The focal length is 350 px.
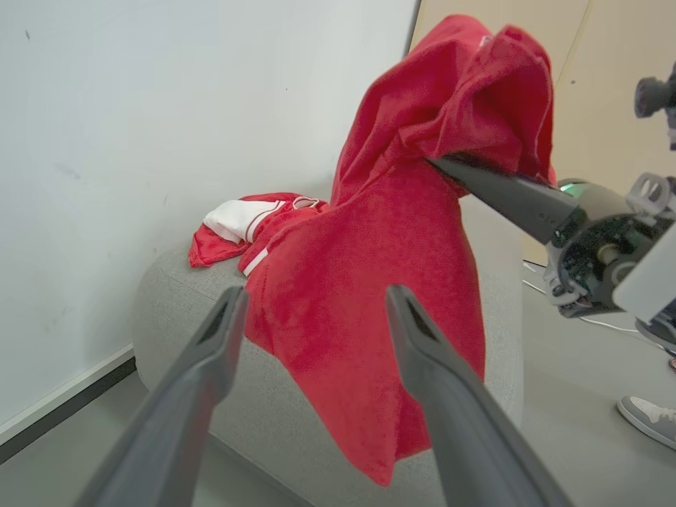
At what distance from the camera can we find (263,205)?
1.783 feet

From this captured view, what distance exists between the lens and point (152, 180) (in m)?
0.582

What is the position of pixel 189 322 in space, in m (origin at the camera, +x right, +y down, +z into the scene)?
(-0.198, 0.092, 0.441)

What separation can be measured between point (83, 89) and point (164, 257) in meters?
0.249

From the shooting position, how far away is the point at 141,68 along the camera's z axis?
0.497 meters

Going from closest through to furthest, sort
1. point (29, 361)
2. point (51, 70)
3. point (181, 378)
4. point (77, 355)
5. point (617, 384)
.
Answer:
point (181, 378), point (51, 70), point (29, 361), point (77, 355), point (617, 384)

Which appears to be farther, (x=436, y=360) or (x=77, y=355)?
(x=77, y=355)

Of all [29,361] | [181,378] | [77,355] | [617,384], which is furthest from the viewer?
[617,384]

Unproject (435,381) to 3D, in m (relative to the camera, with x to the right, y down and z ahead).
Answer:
(0.020, 0.027, 0.073)

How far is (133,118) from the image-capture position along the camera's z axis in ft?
1.681

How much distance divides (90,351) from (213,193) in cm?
38.8

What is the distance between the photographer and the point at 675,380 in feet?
3.278

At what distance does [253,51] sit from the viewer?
0.700 m

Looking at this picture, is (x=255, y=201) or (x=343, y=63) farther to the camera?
(x=343, y=63)

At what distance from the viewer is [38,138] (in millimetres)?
400

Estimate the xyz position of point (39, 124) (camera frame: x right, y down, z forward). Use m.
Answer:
(-0.374, -0.163, 0.398)

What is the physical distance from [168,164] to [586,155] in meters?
1.350

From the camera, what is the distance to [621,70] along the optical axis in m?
1.128

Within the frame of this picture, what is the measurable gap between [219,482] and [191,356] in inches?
23.52

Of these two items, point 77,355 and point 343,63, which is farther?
point 343,63

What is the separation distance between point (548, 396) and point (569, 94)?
3.247 feet

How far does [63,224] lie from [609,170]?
4.959ft

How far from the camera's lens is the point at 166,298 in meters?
0.457
